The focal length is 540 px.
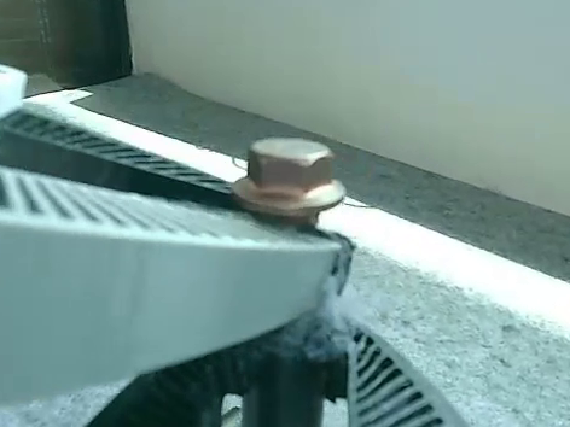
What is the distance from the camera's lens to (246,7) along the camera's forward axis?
0.608 metres

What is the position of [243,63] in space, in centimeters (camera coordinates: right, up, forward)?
(-4.8, 17.5, 64.1)

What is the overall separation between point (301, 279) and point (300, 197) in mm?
15

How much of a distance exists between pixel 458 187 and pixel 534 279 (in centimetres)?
14.3

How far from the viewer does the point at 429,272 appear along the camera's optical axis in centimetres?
37.8

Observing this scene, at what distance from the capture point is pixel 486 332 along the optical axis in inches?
12.76

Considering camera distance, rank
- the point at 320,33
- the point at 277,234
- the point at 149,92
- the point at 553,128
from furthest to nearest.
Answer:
the point at 149,92 > the point at 320,33 > the point at 553,128 > the point at 277,234

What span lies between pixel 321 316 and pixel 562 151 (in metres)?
0.410

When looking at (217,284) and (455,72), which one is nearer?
(217,284)

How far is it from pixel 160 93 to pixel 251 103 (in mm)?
133

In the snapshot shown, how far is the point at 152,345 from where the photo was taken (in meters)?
0.068

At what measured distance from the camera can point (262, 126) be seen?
61.9 centimetres

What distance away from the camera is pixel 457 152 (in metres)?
0.503

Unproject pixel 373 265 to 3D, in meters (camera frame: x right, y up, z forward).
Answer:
(0.063, -0.037, 0.383)

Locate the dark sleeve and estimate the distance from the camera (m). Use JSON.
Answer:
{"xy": [285, 395], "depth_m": 0.108}

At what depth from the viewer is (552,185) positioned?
457mm

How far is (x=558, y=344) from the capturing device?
31.6 cm

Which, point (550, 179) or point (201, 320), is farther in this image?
point (550, 179)
